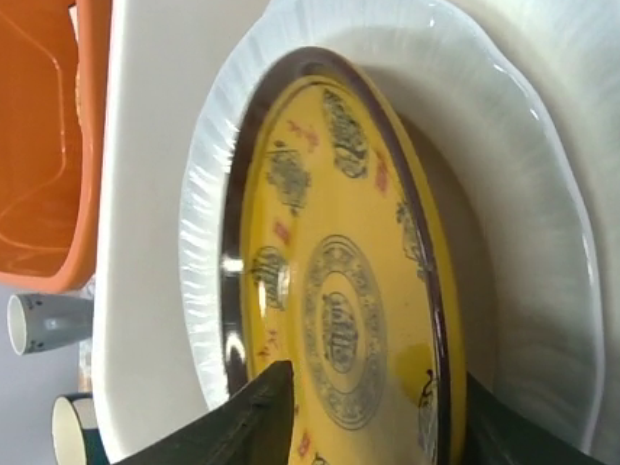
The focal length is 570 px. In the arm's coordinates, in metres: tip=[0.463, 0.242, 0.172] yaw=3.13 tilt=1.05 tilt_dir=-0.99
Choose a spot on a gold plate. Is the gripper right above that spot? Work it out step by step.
Gold plate: pixel (338, 287)
Spot straight below the gripper: (364, 373)
Gap right in the picture ≈ -0.005 m
Gap up in the picture ≈ 0.022 m
Picture right, in the arm's axes = (cos(yaw), sin(yaw)) = (cos(3.13), sin(3.13)) = (-1.000, 0.012)
Picture up, in the arm's axes = (-sin(yaw), cos(yaw)) = (-0.012, -1.000)
Move = gap right × picture right + gap up × picture up = -0.005 × (-1.000, 0.012) + 0.022 × (-0.012, -1.000) = (0.005, -0.022) m
New position = tip + move = (0.463, 0.242) + (0.005, -0.022) = (0.468, 0.220) m
Length of the move = √(0.005² + (-0.022)²) = 0.023 m
Lined up (within 0.02 m)? 0.023 ≥ 0.02, so no
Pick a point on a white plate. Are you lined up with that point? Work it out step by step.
White plate: pixel (416, 44)
Spot straight below the gripper: (364, 373)
Gap right in the picture ≈ 0.021 m
Gap up in the picture ≈ 0.077 m
Picture right, in the arm's axes = (cos(yaw), sin(yaw)) = (cos(3.13), sin(3.13)) = (-1.000, 0.012)
Picture up, in the arm's axes = (-sin(yaw), cos(yaw)) = (-0.012, -1.000)
Move = gap right × picture right + gap up × picture up = 0.021 × (-1.000, 0.012) + 0.077 × (-0.012, -1.000) = (-0.022, -0.077) m
New position = tip + move = (0.463, 0.242) + (-0.022, -0.077) = (0.441, 0.165) m
Length of the move = √((-0.022)² + (-0.077)²) = 0.080 m
Lined up (within 0.02 m)? 0.080 ≥ 0.02, so no
